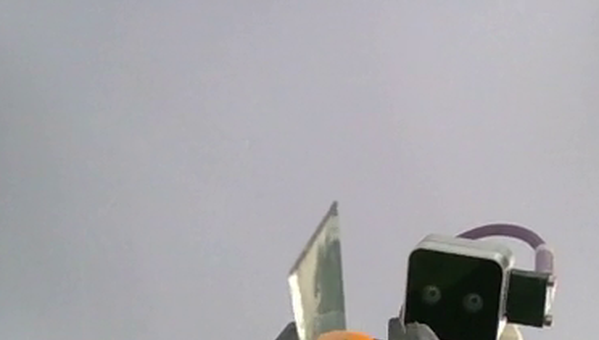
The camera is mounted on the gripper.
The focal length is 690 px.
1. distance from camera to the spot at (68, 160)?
That's 84.2 cm.
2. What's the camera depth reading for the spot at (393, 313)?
About 85.8 cm from the camera.
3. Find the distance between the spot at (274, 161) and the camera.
That's 88.0 cm.
